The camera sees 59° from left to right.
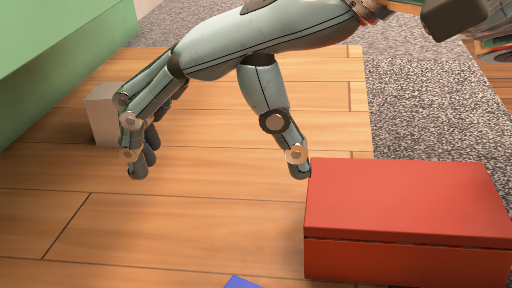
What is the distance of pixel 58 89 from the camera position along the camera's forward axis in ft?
3.029

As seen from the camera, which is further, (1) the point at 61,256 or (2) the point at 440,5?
(1) the point at 61,256

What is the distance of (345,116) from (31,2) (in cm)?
55.9

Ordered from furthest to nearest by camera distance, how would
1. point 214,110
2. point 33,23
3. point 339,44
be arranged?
1. point 339,44
2. point 214,110
3. point 33,23

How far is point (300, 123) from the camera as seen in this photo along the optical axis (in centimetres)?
78.0

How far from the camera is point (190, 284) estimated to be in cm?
49.4

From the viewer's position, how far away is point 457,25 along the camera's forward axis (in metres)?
0.204

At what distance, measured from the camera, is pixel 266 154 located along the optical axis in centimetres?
70.4

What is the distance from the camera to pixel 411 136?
2.362 feet

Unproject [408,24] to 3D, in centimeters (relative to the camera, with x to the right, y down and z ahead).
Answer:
(40.3, -31.6, 119.0)

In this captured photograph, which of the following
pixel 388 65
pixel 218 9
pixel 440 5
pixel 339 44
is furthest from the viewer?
pixel 218 9

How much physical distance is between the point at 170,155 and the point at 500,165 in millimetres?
490

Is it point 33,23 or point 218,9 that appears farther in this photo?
point 218,9

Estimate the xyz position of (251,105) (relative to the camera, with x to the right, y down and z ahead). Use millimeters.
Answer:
(-3, -27, 313)

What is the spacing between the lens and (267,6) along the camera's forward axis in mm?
291

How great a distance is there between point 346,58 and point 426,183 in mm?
574

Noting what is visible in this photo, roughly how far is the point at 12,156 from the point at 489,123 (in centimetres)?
79.0

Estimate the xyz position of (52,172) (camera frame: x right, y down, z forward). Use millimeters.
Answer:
(-317, 44, 702)

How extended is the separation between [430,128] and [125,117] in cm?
55.5

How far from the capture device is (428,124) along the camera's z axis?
2.454 feet

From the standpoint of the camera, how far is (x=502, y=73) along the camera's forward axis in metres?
2.687

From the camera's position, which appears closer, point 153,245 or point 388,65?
point 153,245

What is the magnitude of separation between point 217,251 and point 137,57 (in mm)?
721
